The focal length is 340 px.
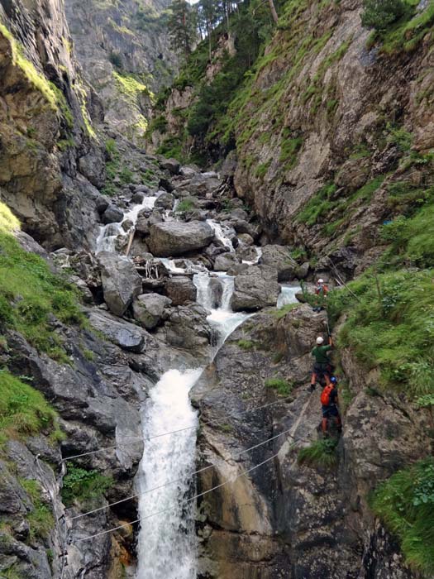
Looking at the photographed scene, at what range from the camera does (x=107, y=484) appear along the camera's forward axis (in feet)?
28.4

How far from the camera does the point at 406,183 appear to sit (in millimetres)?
14055

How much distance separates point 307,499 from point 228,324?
9221 mm

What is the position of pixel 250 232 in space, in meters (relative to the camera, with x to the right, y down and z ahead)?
(2.55, -4.43, 26.22)

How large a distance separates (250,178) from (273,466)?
2333 cm

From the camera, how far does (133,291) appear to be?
16375 mm

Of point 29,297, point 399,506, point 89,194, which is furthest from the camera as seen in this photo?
point 89,194

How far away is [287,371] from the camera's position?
35.8 ft

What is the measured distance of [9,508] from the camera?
17.6 feet

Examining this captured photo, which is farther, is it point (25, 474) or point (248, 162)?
point (248, 162)

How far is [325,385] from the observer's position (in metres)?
9.34

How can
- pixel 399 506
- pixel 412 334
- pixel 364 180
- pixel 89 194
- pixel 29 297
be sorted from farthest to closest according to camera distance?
1. pixel 89 194
2. pixel 364 180
3. pixel 29 297
4. pixel 412 334
5. pixel 399 506

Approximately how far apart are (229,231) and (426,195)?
47.9ft

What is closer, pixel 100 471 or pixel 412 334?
pixel 412 334

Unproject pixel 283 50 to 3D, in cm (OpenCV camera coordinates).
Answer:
(617, -2198, 3133)

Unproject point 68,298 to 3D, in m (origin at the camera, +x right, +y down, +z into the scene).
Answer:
(-5.39, 0.31, 12.31)

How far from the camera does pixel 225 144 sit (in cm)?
3712

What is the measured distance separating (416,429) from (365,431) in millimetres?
1147

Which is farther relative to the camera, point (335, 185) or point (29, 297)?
point (335, 185)

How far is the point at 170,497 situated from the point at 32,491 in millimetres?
4983

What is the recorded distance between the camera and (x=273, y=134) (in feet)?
89.2

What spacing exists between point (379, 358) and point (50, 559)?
23.5ft

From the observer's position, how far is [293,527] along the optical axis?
7938 mm
